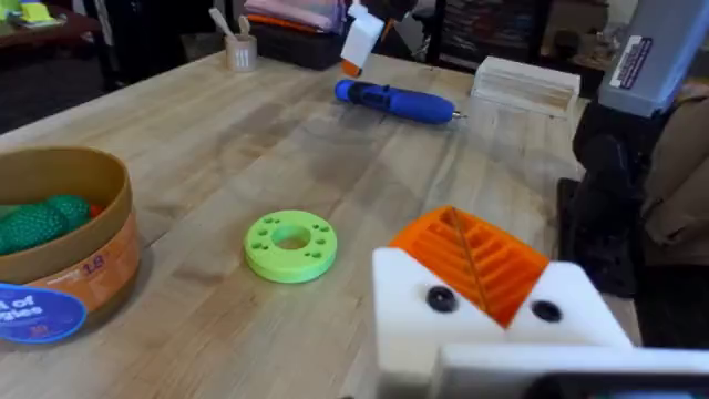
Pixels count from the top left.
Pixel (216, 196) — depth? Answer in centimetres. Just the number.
46.4

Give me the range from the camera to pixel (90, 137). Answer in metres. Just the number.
0.548

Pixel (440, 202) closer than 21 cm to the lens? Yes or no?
No.

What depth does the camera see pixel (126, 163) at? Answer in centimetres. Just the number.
50.5

